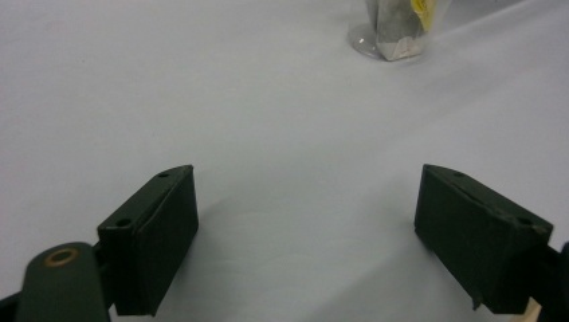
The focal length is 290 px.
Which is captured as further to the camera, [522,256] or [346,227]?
[346,227]

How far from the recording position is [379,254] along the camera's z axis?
97 mm

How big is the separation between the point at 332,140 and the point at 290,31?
3.78 inches

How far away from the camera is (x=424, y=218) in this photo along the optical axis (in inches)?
3.49

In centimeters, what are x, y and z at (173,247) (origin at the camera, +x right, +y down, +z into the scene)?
(-2.8, 2.2, 7.4)

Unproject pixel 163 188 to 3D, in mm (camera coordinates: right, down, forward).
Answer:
(-31, 7, 74)

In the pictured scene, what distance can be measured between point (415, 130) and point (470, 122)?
2.9 cm

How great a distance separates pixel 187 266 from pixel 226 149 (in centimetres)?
5.0

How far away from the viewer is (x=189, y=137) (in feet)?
0.421

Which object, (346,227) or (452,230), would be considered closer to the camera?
(452,230)

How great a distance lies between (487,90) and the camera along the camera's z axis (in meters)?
0.153

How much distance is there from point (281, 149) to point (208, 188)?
1.35 inches

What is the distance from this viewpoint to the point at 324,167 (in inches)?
4.70

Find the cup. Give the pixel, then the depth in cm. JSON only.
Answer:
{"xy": [393, 34], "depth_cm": 16.0}

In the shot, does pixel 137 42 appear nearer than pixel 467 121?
No

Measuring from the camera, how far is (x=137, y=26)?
0.189 metres

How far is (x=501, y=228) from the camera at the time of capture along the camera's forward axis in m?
0.062

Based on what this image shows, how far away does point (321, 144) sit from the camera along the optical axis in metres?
0.127
